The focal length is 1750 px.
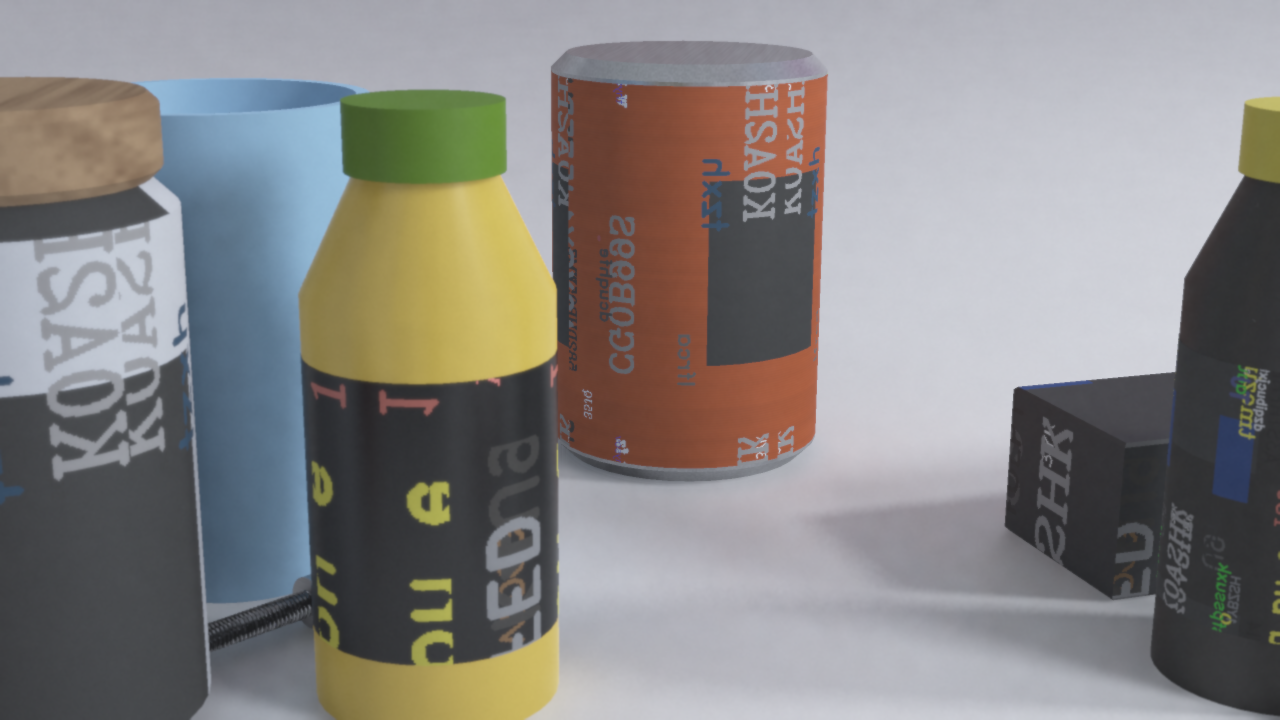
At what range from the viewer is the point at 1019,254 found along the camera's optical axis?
2.467 ft

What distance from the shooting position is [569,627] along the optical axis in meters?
0.375

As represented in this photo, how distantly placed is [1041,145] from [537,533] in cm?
79.5

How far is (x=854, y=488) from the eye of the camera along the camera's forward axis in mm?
462

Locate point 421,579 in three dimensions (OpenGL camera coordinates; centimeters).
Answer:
(-4.0, -4.0, -31.8)

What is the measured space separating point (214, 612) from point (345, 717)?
64 mm

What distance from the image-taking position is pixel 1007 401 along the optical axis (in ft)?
1.772

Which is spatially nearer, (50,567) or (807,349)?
(50,567)

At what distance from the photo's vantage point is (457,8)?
2.126 m

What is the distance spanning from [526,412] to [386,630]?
4.8 centimetres

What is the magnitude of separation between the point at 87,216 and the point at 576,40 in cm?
146.5

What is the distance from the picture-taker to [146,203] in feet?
0.975

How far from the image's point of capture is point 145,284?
295 millimetres

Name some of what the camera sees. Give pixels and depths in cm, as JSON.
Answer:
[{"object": "can", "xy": [687, 254], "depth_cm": 44.6}]

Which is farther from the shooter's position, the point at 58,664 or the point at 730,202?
the point at 730,202

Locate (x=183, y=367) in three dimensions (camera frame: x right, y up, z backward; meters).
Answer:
(-0.081, -0.001, -0.310)

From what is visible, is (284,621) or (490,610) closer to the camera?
(490,610)

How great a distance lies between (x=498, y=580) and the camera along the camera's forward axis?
0.322 meters
